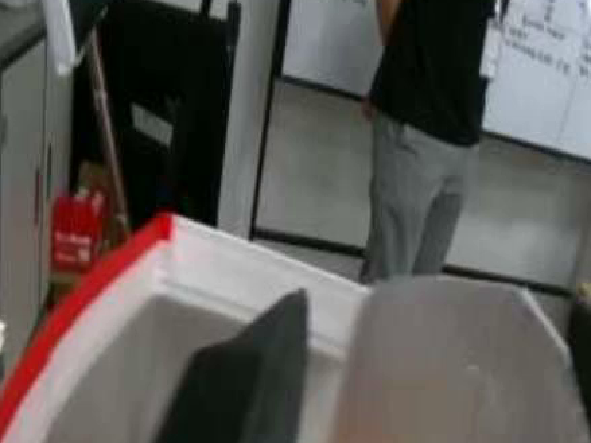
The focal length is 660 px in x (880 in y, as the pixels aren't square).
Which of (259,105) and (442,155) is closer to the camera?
(442,155)

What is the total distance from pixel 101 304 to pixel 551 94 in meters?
2.409

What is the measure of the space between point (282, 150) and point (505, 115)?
0.847 m

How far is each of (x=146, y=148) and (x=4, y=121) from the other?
2.794 ft

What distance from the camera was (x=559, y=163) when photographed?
2556mm

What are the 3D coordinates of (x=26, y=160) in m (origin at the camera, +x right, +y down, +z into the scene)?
(-0.742, -0.119, 1.967)

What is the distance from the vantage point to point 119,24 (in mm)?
2550

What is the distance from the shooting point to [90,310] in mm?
273

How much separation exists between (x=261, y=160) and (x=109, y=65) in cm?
62.2

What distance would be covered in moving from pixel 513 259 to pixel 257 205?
1.068m

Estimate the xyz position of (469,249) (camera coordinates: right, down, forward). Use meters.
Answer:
(0.717, 0.088, 2.635)

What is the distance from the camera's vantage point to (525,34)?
2360 millimetres

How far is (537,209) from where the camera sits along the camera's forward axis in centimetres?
260.0

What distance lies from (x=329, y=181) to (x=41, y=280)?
3.384 ft

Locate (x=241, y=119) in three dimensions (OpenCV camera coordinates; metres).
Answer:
(-0.186, -0.273, 2.485)

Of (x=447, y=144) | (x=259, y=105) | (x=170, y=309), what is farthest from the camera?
(x=259, y=105)

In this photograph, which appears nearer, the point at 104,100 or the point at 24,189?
the point at 24,189

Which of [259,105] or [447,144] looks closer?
[447,144]

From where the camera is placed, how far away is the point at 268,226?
257.8cm

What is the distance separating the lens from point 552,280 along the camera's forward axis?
2715 mm

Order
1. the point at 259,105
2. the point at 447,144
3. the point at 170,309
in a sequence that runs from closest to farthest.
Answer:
the point at 170,309
the point at 447,144
the point at 259,105

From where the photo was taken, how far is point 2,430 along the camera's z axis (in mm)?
212

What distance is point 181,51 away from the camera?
2442mm
